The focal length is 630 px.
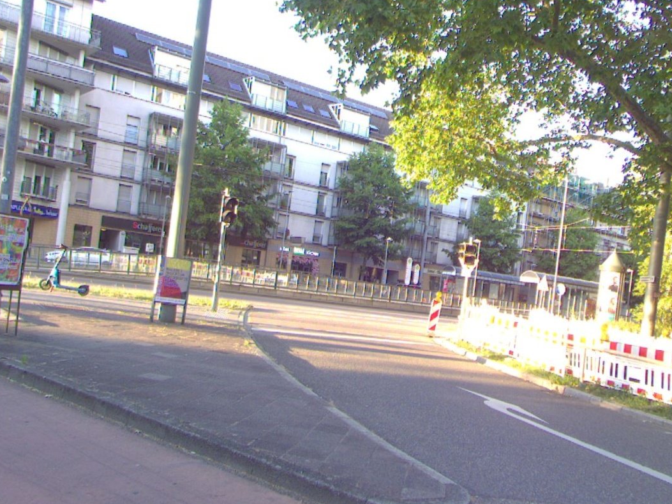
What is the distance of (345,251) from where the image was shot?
63144mm

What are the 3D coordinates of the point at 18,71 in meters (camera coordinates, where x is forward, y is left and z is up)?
(8.47, 3.96, 2.18)

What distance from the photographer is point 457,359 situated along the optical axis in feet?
49.7

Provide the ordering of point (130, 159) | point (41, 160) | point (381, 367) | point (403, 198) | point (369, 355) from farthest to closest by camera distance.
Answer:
point (403, 198)
point (130, 159)
point (41, 160)
point (369, 355)
point (381, 367)

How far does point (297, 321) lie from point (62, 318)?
9199mm

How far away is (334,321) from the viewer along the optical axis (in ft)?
72.9

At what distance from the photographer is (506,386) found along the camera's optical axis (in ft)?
37.3

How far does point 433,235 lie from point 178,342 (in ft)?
197

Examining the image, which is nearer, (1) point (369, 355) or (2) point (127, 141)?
(1) point (369, 355)

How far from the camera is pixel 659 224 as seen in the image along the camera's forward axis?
19761 mm

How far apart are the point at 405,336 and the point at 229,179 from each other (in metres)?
38.1

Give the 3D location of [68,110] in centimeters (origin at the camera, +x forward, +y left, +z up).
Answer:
(5111, 2033, 1033)

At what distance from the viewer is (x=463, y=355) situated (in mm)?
16491

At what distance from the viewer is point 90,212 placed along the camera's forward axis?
5268cm

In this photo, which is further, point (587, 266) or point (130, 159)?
point (587, 266)

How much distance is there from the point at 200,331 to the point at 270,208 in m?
40.5

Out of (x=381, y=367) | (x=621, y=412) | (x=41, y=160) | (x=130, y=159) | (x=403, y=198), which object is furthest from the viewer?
(x=403, y=198)

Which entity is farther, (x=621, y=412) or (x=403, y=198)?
(x=403, y=198)

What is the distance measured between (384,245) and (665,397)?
1897 inches

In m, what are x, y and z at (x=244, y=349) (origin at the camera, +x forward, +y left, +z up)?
(10.96, 1.55, -1.62)

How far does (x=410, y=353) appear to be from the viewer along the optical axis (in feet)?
48.6

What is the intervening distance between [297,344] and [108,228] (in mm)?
43762

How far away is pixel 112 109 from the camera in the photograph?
53.6 m
